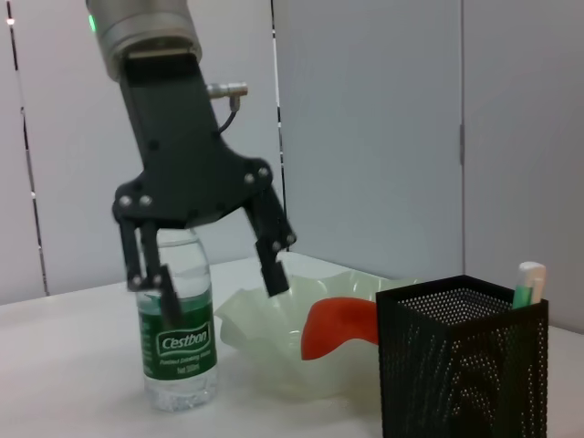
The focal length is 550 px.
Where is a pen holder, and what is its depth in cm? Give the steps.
Position in the image: (463, 358)
Edges: (380, 356), (547, 356)
Size in pixels = 547 - 380 = 167 px
Actual size ~ 9.5 cm
Depth = focal length * actual size / size in pixels = 550 * 9.5 / 167 = 31.3 cm
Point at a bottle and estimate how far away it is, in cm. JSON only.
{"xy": [179, 358], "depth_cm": 42.8}
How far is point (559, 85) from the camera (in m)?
0.546
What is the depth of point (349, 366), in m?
0.411
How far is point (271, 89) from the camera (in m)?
0.979
